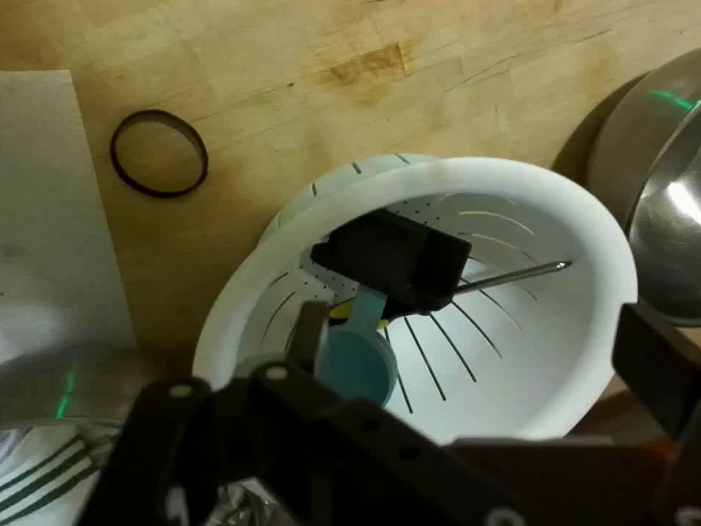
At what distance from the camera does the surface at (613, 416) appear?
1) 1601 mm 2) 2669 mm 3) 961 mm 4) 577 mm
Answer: 4
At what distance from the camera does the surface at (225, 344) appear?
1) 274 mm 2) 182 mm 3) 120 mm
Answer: 1
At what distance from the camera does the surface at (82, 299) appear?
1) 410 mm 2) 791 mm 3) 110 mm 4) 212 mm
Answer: 1
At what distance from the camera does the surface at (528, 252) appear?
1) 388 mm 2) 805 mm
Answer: 1
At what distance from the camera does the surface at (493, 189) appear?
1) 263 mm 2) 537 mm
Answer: 1
